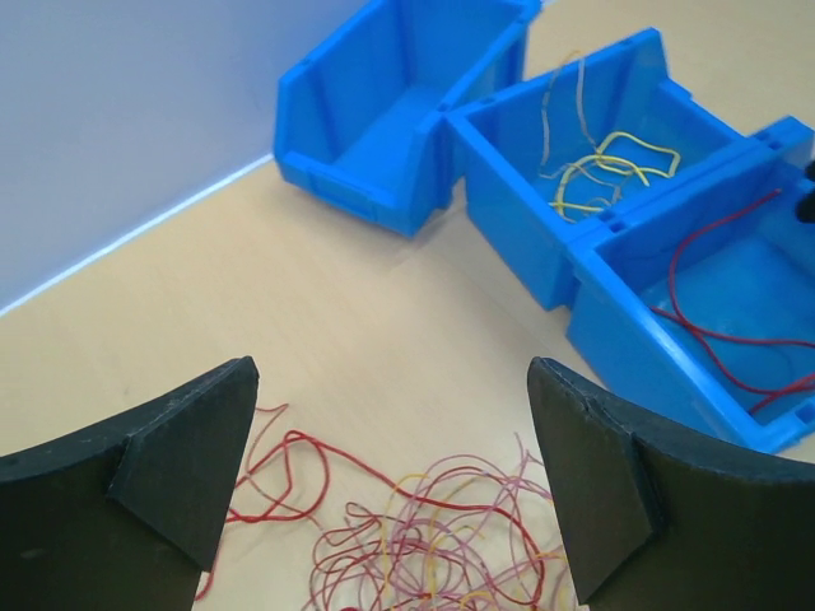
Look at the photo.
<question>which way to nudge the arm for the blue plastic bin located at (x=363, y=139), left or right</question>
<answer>From what I can see, left.</answer>
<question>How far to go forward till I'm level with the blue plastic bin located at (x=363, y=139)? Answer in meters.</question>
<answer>Approximately 0.395 m.</answer>
